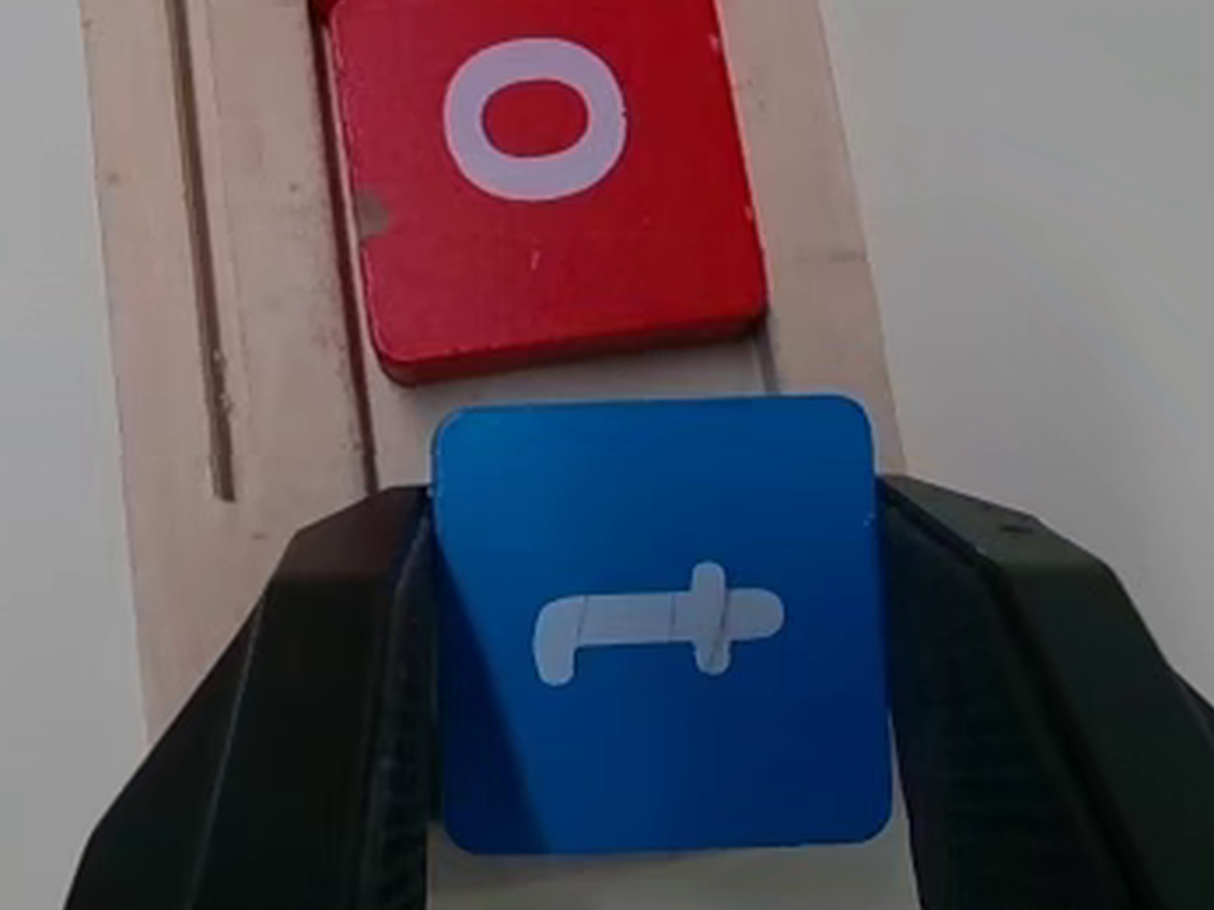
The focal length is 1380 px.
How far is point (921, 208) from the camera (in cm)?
12.1
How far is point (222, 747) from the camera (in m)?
0.068
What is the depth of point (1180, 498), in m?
0.120
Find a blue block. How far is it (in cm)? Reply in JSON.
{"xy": [662, 607], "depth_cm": 9.3}
